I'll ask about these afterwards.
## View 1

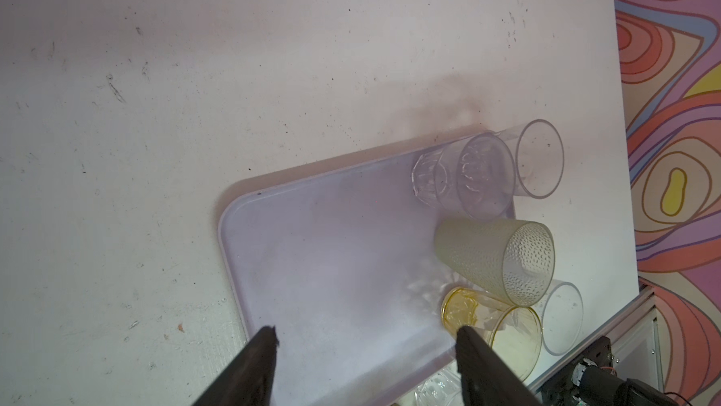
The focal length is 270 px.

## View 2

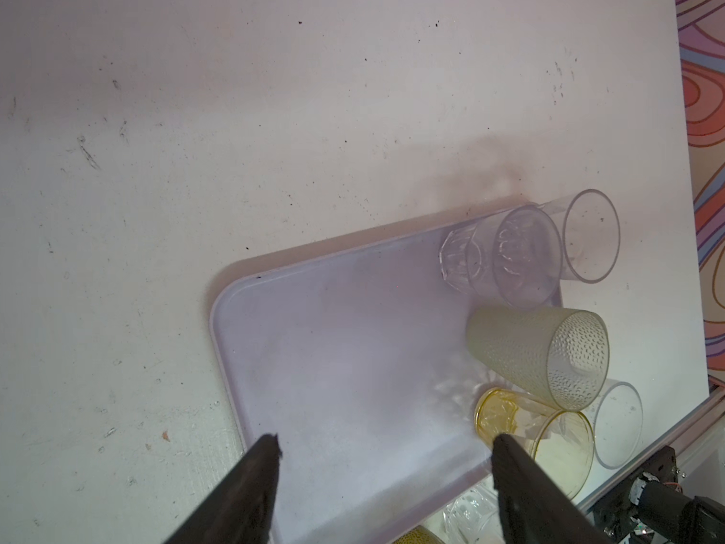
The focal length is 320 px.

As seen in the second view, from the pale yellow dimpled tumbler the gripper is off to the left.
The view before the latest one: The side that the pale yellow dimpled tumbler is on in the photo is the right.
